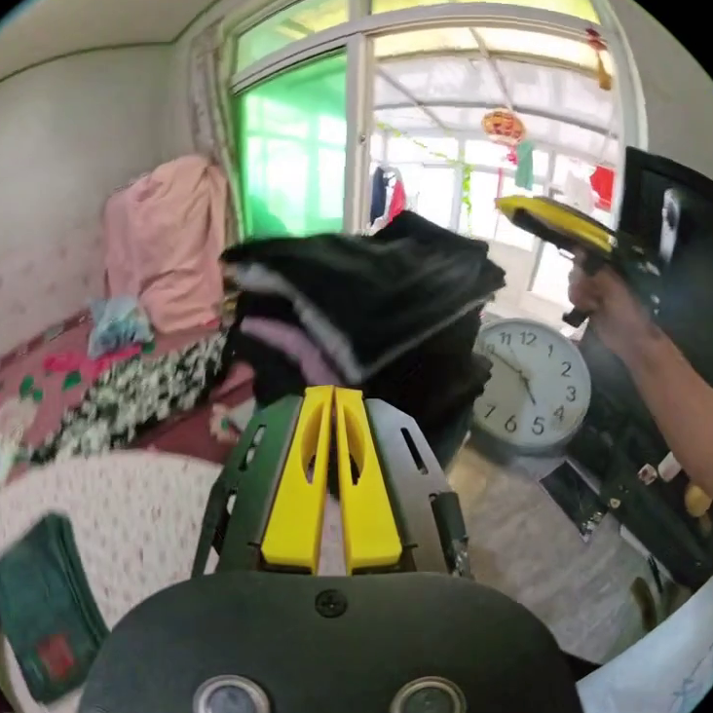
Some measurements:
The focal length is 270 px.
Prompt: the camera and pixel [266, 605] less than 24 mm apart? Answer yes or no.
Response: no

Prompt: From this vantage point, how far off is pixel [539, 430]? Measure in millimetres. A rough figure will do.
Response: 288

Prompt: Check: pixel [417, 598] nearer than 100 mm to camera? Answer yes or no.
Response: yes

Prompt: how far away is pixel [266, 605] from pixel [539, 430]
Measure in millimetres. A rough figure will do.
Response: 352

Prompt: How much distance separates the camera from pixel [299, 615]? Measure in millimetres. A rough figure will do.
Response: 37

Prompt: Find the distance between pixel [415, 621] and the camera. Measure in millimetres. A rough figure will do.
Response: 37

